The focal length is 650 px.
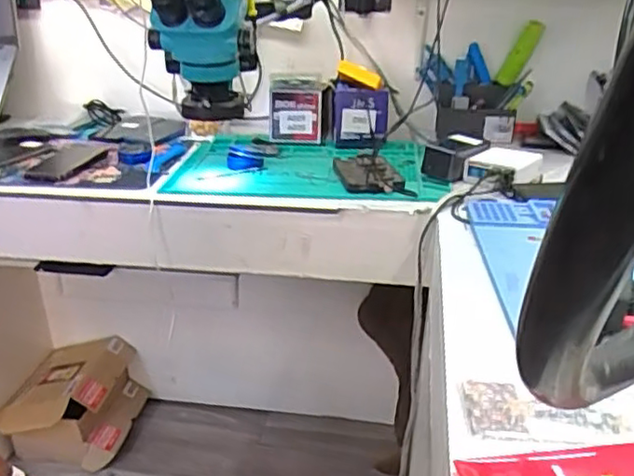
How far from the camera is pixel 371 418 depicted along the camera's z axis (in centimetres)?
166.6

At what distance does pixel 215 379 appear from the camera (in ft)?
5.421

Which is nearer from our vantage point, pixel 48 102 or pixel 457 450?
pixel 457 450

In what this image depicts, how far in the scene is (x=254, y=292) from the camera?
152.4 cm

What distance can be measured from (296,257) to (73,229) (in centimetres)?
33.6

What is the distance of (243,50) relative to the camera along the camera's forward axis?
0.873 meters

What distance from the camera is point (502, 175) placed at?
3.188 ft

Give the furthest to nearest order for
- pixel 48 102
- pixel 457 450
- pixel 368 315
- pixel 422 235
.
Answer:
1. pixel 368 315
2. pixel 48 102
3. pixel 422 235
4. pixel 457 450

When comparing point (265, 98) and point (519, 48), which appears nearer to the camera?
point (265, 98)

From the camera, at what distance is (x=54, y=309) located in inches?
60.66

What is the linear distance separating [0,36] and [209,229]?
57.2 cm

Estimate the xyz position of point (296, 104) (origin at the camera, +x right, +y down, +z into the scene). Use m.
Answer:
(-0.037, -0.222, 1.107)

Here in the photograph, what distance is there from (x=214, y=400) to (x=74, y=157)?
32.54 inches

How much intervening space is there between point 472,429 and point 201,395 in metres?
1.298

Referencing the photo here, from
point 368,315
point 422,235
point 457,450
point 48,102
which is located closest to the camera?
point 457,450

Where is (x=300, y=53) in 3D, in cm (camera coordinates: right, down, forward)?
(-3.2, -33.2, 120.8)

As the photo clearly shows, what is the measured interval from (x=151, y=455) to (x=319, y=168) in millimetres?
874

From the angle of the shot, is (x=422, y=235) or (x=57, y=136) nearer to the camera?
(x=422, y=235)

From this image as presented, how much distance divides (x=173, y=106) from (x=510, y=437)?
953 millimetres

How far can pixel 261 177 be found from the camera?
40.42 inches

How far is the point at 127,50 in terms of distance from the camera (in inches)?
47.03

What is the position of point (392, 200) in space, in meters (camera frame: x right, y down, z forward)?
(0.107, -0.052, 0.936)

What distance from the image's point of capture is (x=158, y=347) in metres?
1.586
